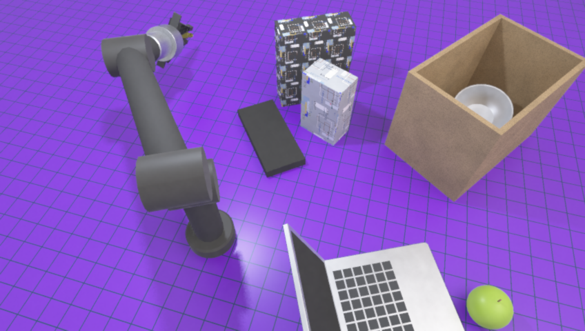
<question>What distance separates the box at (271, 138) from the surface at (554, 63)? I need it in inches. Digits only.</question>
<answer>24.1</answer>
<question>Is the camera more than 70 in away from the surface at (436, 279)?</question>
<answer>no</answer>
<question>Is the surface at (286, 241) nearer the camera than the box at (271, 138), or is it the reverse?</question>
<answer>surface at (286, 241)</answer>
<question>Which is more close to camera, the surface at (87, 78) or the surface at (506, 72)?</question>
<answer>surface at (506, 72)</answer>
